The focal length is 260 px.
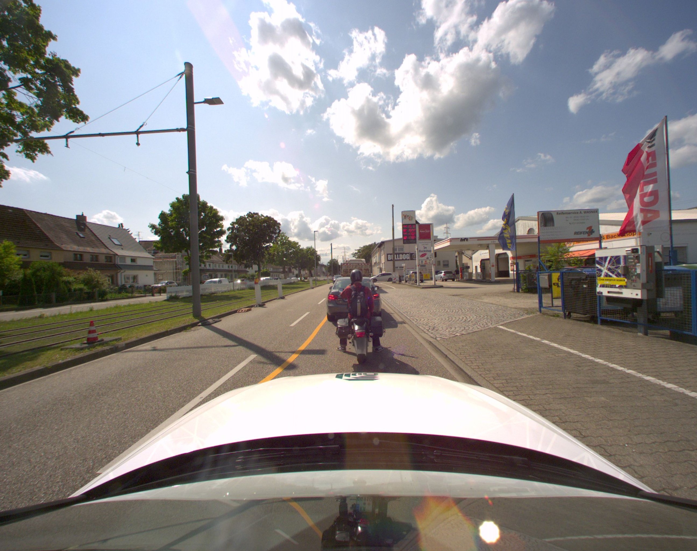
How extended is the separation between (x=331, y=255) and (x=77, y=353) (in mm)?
65117

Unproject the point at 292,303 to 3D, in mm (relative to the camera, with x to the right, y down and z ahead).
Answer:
(-3472, 1668, 15001)

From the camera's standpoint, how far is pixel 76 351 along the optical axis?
5.72 m

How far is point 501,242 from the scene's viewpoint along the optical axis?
1739 cm

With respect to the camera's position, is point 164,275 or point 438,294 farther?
point 164,275

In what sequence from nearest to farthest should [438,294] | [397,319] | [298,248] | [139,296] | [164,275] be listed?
[397,319] < [438,294] < [139,296] < [164,275] < [298,248]

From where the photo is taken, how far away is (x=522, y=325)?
6616mm

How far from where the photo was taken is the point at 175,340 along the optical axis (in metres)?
6.91

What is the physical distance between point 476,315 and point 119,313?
17.0m

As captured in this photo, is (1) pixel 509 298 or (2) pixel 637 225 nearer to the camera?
(2) pixel 637 225

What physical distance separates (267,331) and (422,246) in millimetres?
20852

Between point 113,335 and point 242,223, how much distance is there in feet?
115

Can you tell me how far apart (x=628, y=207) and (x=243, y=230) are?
39645mm

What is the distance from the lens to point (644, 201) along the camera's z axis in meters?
8.70

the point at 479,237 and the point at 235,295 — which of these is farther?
the point at 479,237

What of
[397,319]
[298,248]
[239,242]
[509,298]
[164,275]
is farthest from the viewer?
[298,248]

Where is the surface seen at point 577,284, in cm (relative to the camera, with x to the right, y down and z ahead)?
(587, 27, 684)

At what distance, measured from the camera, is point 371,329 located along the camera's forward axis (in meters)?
4.51

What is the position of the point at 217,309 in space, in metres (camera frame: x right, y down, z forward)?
(-6.95, 1.78, 13.35)

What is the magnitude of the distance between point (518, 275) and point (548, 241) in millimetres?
8940

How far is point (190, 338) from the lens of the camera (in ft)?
23.3

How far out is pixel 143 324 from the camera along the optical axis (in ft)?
30.7

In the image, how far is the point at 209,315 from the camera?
34.5 feet
